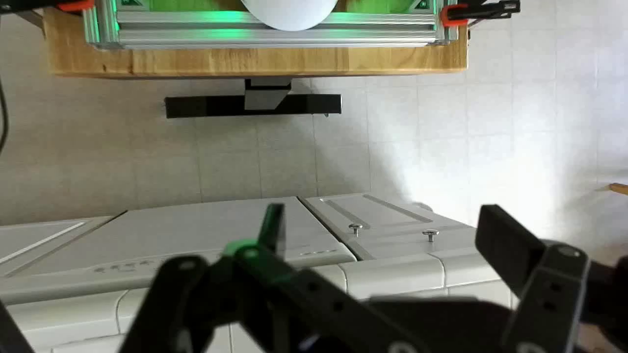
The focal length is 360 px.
farther object (point (557, 238) | point (84, 126)) ... point (557, 238)
Euclidean point (548, 272)–point (557, 238) ... 6.6 ft
point (509, 160) depth (from camera) ... 5.5 ft
point (81, 21) to point (548, 272) depth separation ... 1.2 ft
depth at point (514, 163) ... 5.5 ft
